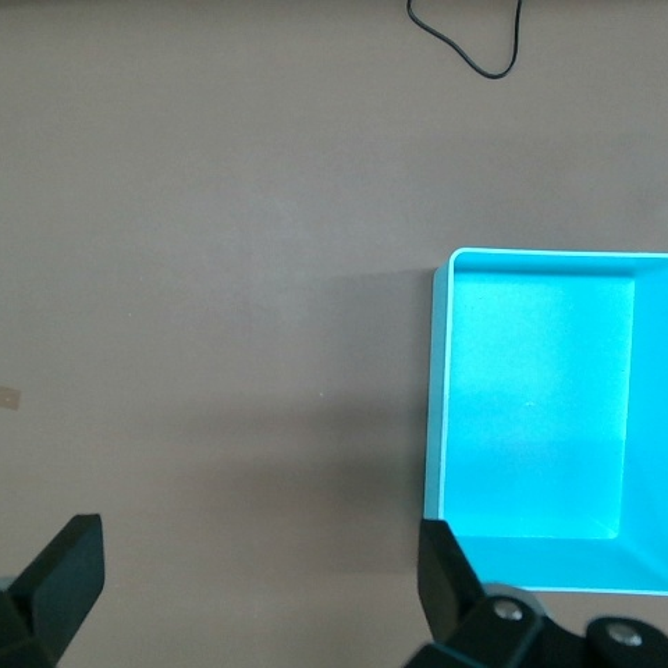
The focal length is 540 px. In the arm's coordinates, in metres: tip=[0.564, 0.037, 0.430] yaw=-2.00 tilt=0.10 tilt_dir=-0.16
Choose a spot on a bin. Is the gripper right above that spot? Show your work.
Bin: pixel (437, 416)
Going straight down, the gripper lands at: (298, 382)
Offset right in the image ≈ 0.138 m
Offset up in the image ≈ -0.028 m
Image right, in the arm's axes = (cos(yaw), sin(yaw)) = (cos(-2.00), sin(-2.00)) = (-0.416, -0.909)
Image up, in the arm's axes = (-sin(yaw), cos(yaw)) = (0.909, -0.416)
Move = offset right * image right + offset up * image up = 0.138 * (-0.416, -0.909) + (-0.028) * (0.909, -0.416) = (-0.083, -0.114) m
Goal = tip + move = (0.564, 0.037) + (-0.083, -0.114) = (0.481, -0.077) m
Length of the move = sqrt((-0.083)^2 + (-0.114)^2) = 0.141 m
Lined up (within 0.02 m)? 0.141 >= 0.02, so no
